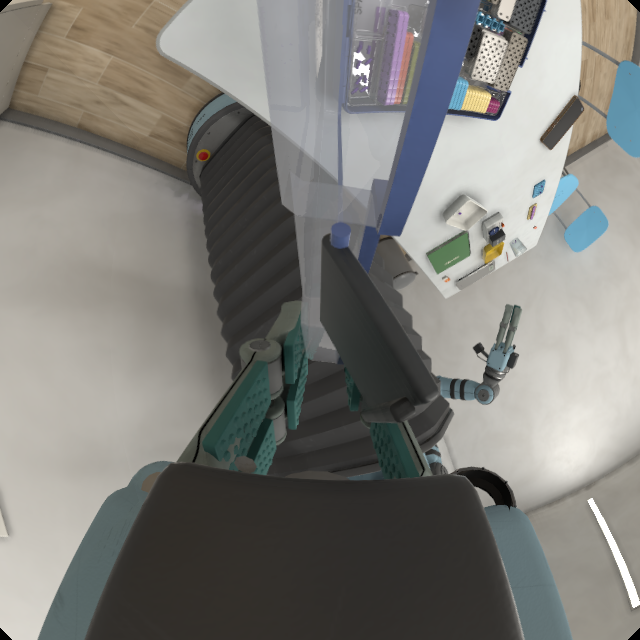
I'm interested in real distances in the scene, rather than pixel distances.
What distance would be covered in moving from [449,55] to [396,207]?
0.074ft

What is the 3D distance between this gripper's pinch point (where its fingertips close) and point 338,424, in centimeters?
26.9

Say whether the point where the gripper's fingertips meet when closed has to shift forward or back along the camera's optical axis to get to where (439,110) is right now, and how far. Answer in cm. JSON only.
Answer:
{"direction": "back", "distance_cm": 11.2}

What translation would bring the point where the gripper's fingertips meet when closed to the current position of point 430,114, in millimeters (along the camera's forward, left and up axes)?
(-111, -9, 39)

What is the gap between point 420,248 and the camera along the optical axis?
2.357ft

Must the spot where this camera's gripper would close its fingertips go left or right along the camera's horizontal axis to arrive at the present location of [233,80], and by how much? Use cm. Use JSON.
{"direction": "left", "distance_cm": 9.7}

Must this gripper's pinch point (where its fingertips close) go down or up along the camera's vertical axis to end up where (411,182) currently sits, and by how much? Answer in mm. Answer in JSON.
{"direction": "up", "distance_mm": 36}

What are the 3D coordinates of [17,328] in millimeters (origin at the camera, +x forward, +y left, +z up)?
(283, 600, -17)

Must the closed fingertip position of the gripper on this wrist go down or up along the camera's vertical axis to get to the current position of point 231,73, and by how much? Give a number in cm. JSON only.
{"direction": "up", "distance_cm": 28.4}

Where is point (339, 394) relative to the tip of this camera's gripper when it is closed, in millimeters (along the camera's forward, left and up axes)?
(239, -25, -88)

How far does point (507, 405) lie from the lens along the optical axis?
171.9cm

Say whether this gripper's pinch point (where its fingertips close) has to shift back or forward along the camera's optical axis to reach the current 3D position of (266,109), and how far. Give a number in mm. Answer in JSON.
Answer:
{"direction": "forward", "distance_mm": 118}

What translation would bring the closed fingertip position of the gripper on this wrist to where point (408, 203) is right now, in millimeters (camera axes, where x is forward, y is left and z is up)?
(-98, -10, 34)

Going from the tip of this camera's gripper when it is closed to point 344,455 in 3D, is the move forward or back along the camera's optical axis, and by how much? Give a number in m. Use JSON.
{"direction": "forward", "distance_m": 0.223}

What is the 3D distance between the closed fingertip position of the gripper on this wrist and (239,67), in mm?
307

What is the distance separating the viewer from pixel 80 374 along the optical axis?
37.9cm

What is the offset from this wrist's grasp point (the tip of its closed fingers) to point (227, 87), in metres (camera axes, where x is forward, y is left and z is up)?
(0.073, 0.105, 0.276)

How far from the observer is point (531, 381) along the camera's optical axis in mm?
1627
